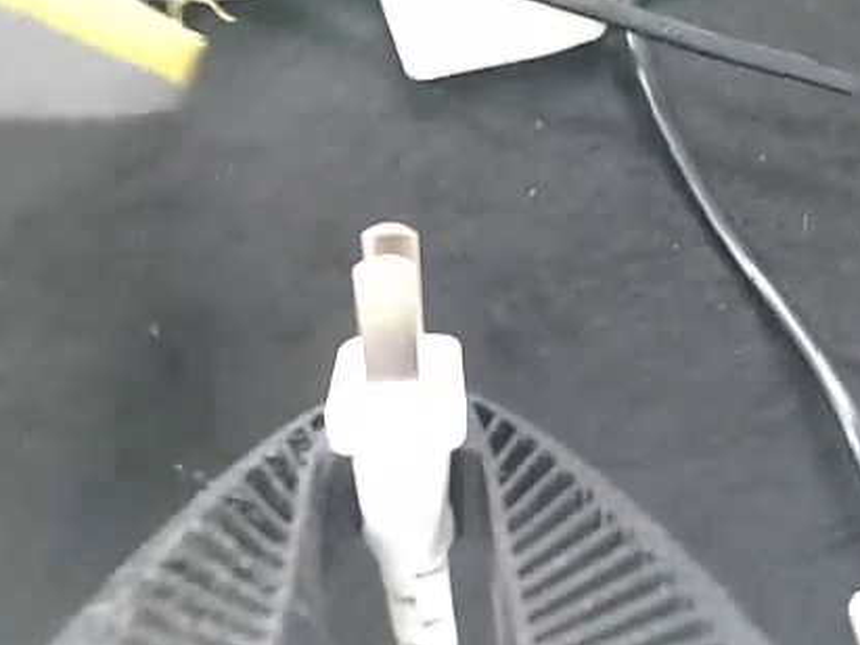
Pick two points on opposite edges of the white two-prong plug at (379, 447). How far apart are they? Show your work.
Real span ≈ 1.6 cm
Edges: (331, 447), (459, 447)
Span in pixels = 459 - 331 = 128 px
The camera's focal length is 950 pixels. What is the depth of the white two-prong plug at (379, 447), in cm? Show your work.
Depth = focal length × real span / span in pixels = 950 × 1.6 / 128 = 11.9 cm
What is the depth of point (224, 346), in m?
0.191
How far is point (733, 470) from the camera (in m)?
0.188
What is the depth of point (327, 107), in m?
0.215
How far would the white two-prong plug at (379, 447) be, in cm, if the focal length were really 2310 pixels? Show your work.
Depth = focal length × real span / span in pixels = 2310 × 1.6 / 128 = 28.9 cm
